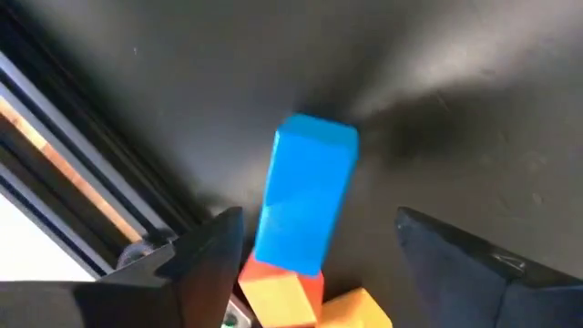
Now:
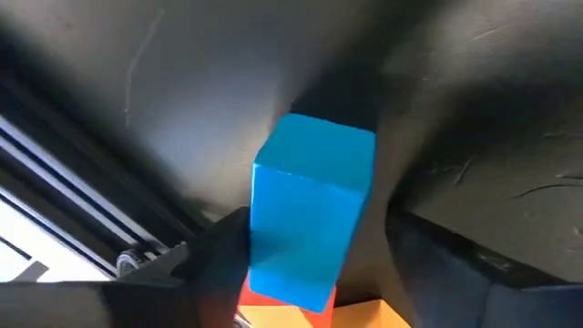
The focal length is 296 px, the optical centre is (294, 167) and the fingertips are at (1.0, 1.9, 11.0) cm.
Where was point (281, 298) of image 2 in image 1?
[281, 264]
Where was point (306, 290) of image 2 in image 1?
[302, 255]
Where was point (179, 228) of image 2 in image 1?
[184, 221]
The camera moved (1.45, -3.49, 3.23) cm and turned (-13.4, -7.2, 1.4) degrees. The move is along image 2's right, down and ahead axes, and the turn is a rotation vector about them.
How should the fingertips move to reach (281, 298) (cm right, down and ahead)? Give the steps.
In image 1: (281, 264)
Lens distortion: small
With the camera's turn undone = (281, 264) rotated by (13.4, 7.2, -1.4) degrees = (320, 191)
Disparity in y = 191 − 298 = -107 px
Pixels from centre = 191 − 167 = 24 px
Depth = (focal length × move down − pixels from centre × move ahead) ÷ disparity = (296 × (-3.49) − 24 × 3.23) ÷ (-107) = (-1033.04 − 77.52) ÷ (-107) = -1110.56 ÷ (-107) = 10.4 cm
Right of the camera = (x − centre x) × depth ÷ focal length = (281 − 294) × 10.4 ÷ 296 = -0.5 cm
Down from the camera = (y − centre y) × depth ÷ focal length = (298 − 167) × 10.4 ÷ 296 = 4.6 cm
Offset = (right, down, depth) − fingertips = (-0.5, 4.6, 10.4) − (1.0, 1.9, 11.0) = (-1.5, 2.7, -0.6) cm
Would the fingertips close on that exact spot? no
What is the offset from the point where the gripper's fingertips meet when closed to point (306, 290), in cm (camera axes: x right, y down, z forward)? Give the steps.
In image 1: (302, 255)
Lens distortion: small
With the camera's turn undone = (302, 255) rotated by (13.4, 7.2, -1.4) degrees = (340, 183)
Disparity in y = 183 − 290 = -107 px
Pixels from centre = 183 − 167 = 16 px
Depth = (focal length × move down − pixels from centre × move ahead) ÷ disparity = (296 × (-3.49) − 16 × 3.23) ÷ (-107) = (-1033.04 − 51.68) ÷ (-107) = -1084.72 ÷ (-107) = 10.1 cm
Right of the camera = (x − centre x) × depth ÷ focal length = (306 − 294) × 10.1 ÷ 296 = 0.4 cm
Down from the camera = (y − centre y) × depth ÷ focal length = (290 − 167) × 10.1 ÷ 296 = 4.2 cm
Offset = (right, down, depth) − fingertips = (0.4, 4.2, 10.1) − (1.0, 1.9, 11.0) = (-0.6, 2.3, -0.9) cm
Would the fingertips close on that exact spot? no
